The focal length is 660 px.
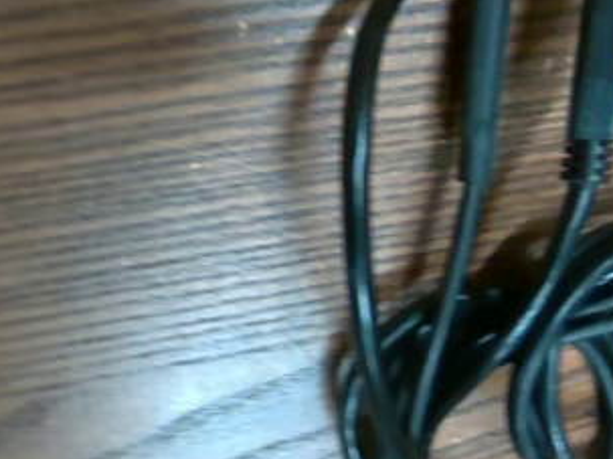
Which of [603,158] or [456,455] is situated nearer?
[603,158]

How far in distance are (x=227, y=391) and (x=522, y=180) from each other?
0.080 meters

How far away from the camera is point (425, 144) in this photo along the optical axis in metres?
0.138

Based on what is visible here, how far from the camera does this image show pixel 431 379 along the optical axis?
0.478 ft

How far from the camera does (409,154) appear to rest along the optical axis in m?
0.137

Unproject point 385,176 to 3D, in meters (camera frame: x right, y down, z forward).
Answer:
(0.016, -0.011, 0.138)

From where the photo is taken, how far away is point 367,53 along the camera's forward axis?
0.400ft

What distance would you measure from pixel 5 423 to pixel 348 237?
8.7 centimetres

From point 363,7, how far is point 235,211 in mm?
45

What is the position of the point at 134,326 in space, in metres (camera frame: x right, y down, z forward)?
(-0.037, 0.021, 0.138)

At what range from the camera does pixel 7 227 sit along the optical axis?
0.125 m

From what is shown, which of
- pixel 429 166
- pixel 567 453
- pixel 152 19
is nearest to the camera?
pixel 152 19

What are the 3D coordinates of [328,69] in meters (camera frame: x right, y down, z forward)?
(0.004, -0.030, 0.128)

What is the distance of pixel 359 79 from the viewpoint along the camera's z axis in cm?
12.2

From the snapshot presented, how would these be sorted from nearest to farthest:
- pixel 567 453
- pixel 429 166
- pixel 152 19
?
pixel 152 19, pixel 429 166, pixel 567 453

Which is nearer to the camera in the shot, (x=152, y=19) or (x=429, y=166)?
(x=152, y=19)

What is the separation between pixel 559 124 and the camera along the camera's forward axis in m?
0.142

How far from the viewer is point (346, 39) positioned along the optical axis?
12.7cm

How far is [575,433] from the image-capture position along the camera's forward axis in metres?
0.176

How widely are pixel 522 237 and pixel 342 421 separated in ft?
0.191

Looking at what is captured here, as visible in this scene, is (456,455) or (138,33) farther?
(456,455)

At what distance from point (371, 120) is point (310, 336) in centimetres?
5.2

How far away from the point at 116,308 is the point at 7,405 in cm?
3.4
